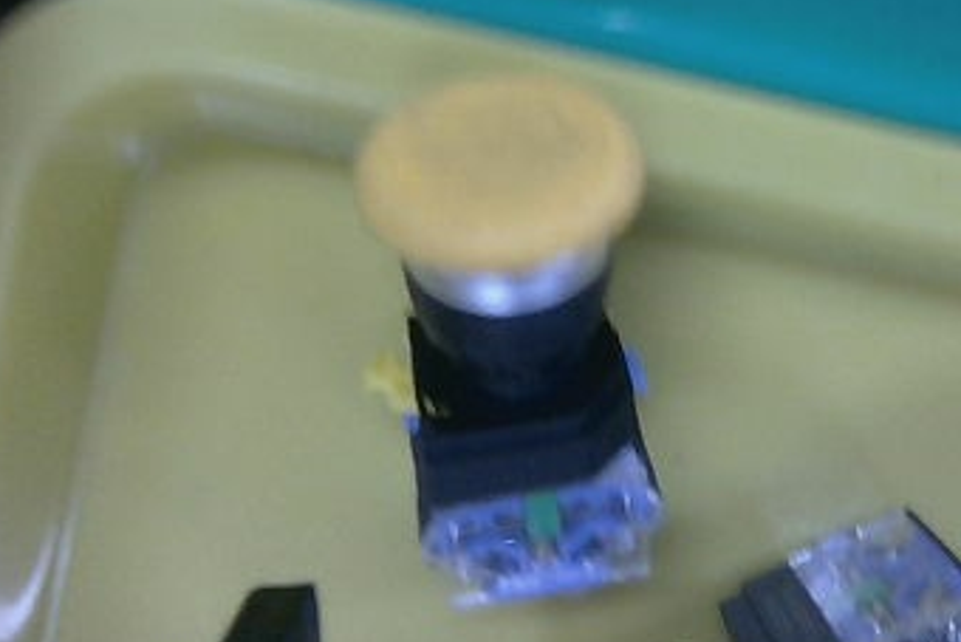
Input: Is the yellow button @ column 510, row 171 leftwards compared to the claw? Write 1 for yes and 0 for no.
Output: 1
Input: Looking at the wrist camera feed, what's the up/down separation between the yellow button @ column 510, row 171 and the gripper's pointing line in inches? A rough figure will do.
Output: Up: 2 inches.
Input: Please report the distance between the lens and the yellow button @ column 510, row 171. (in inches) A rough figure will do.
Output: 7 inches.
